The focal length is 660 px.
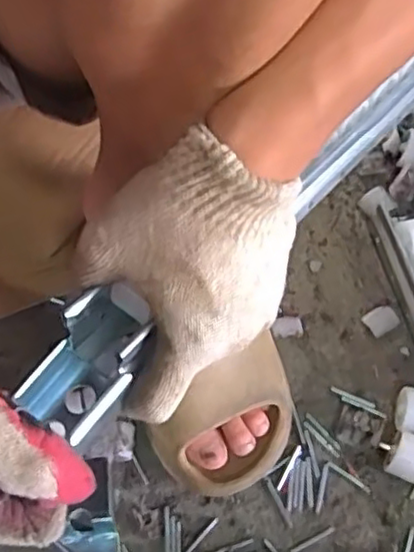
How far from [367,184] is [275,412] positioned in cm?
24.2

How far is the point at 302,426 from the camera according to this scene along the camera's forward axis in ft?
1.665

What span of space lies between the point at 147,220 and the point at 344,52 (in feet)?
0.357

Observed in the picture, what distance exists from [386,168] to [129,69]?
13.90 inches

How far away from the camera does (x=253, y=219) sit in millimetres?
318

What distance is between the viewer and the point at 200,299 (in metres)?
0.313

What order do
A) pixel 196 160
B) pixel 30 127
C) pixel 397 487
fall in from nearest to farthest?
pixel 196 160
pixel 397 487
pixel 30 127

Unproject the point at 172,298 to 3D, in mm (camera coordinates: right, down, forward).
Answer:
(-16, 12, 314)

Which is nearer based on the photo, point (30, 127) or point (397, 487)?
point (397, 487)

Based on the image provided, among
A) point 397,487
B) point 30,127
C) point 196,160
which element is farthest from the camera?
point 30,127

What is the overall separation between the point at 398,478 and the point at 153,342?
10.51 inches

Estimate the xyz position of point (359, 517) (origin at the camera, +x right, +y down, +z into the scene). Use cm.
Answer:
(11.7, 18.5, 48.2)

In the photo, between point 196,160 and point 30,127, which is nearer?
point 196,160

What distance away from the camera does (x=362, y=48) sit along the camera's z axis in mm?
299

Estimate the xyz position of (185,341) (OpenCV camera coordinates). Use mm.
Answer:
(-10, 33, 318)

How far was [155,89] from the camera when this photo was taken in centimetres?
32.9

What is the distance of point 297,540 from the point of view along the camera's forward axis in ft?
1.549

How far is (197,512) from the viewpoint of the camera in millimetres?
476

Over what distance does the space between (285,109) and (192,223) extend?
0.204ft

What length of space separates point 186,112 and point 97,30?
5.4 cm

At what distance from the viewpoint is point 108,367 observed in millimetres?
358

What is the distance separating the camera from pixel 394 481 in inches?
19.25
